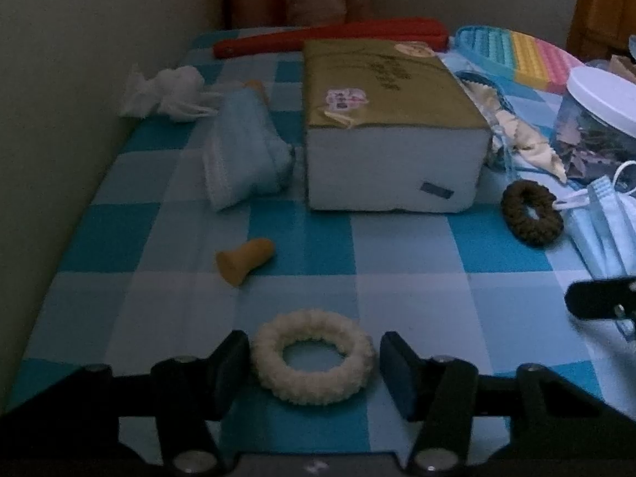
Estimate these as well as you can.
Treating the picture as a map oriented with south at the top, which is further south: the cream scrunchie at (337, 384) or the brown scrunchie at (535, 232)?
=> the brown scrunchie
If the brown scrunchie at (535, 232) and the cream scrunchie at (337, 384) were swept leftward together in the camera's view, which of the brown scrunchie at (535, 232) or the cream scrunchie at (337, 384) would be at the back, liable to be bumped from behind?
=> the brown scrunchie
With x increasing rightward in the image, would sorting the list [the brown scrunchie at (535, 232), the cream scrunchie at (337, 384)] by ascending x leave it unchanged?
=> no
